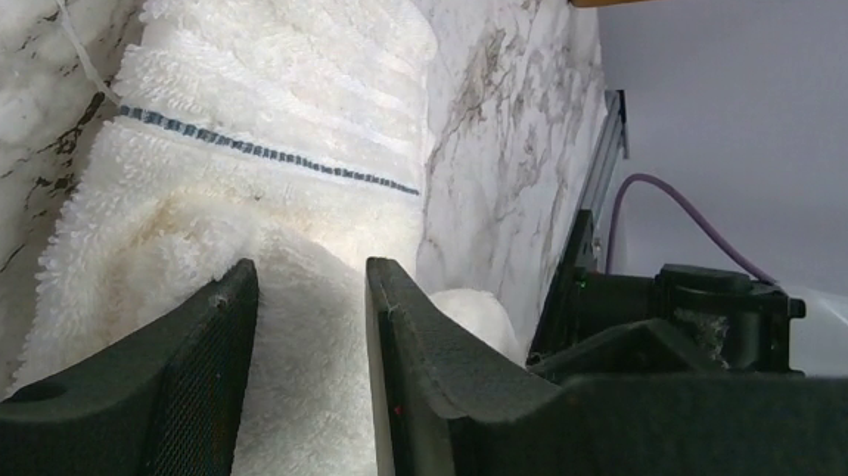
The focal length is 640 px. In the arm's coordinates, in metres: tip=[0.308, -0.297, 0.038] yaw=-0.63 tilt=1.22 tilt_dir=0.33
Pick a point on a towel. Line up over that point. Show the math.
Towel: at (260, 154)
Going straight down, the gripper lands at: (296, 270)
Error right in the image ≈ 0.000 m
Error up in the image ≈ 0.027 m
Image right, in the arm's axes = (cos(yaw), sin(yaw)) = (cos(-0.63), sin(-0.63)) = (0.808, -0.589)
Image up, in the arm's axes = (-sin(yaw), cos(yaw)) = (0.589, 0.808)
Move = error right × image right + error up × image up = 0.000 × (0.808, -0.589) + 0.027 × (0.589, 0.808) = (0.016, 0.022) m
Goal = tip + move = (0.308, -0.297) + (0.016, 0.022) = (0.324, -0.275) m
Length of the move = √(0.016² + 0.022²) = 0.027 m
Lined up already (within 0.02 m)? 0.027 ≥ 0.02, so no
